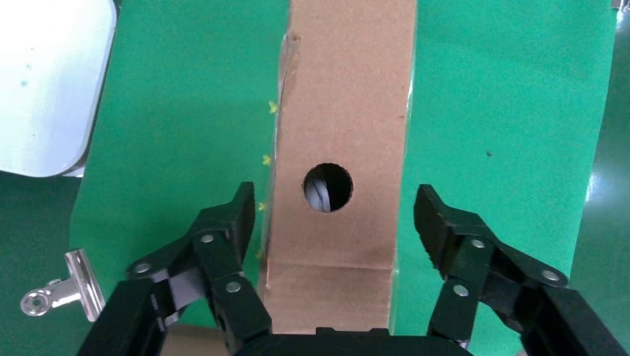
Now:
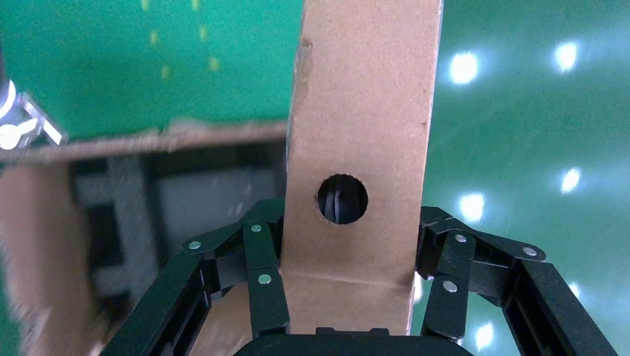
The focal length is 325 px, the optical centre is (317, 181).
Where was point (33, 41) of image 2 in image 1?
[114, 180]
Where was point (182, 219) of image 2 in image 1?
out of view
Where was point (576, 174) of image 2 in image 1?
out of view
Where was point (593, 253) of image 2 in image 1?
out of view
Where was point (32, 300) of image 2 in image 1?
out of view
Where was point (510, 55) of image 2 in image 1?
out of view
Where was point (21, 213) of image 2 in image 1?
out of view
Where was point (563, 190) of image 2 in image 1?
out of view
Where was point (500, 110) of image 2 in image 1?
out of view
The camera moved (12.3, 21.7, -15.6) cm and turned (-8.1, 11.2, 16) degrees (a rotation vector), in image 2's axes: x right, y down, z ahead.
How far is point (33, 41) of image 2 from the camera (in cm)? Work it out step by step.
In image 1: (114, 180)
Lens distortion: small
Without the rotation = (114, 180) rotated by (8.1, -11.2, -16) degrees = (16, 205)
Parallax in y = 205 - 41 = 164 px
Pixels from centre = 205 - 181 = 24 px
Depth = (focal length * move down - pixels from centre * move ahead) / parallax = (325 * 21.7 - 24 * (-15.6)) / 164 = (7052.5 - (-374.4)) / 164 = 7426.9 / 164 = 45.3 cm
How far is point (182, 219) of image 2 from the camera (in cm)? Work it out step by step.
In image 1: out of view, so can't triangulate
Estimated depth: about 58.4 cm
